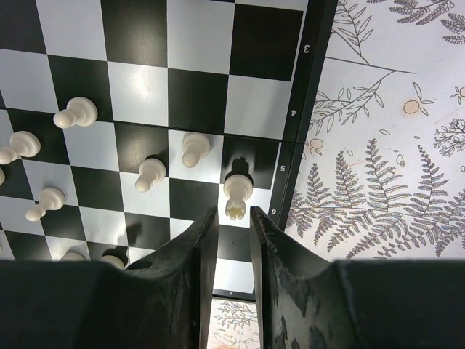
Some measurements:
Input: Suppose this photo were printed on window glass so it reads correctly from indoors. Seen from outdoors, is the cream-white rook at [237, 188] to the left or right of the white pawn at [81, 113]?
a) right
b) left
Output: b)
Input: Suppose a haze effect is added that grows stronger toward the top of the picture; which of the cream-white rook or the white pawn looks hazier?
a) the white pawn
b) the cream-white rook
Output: a)
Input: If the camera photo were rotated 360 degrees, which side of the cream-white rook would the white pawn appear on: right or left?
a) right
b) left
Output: b)
